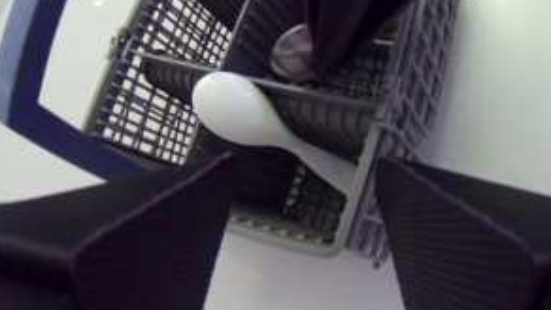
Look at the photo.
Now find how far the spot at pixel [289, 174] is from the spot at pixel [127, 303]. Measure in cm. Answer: roughly 21.5 centimetres
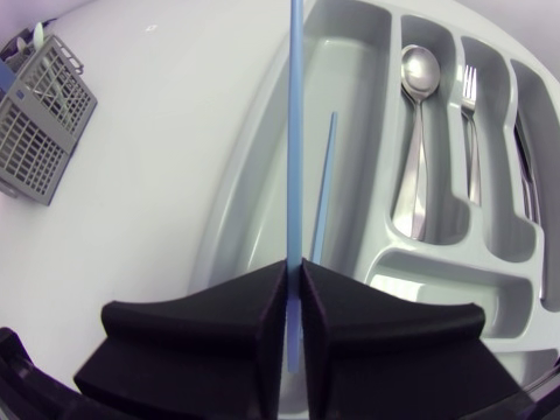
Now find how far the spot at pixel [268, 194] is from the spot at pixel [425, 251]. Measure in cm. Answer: roughly 11.2 centimetres
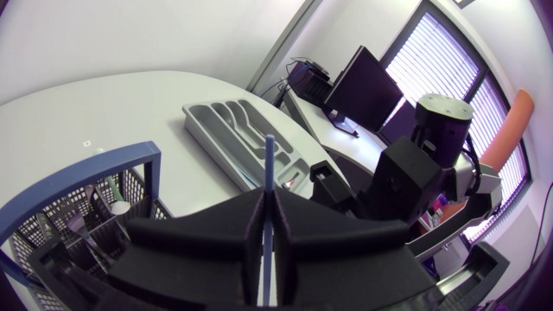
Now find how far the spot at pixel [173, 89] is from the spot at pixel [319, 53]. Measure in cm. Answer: roughly 181.0 centimetres
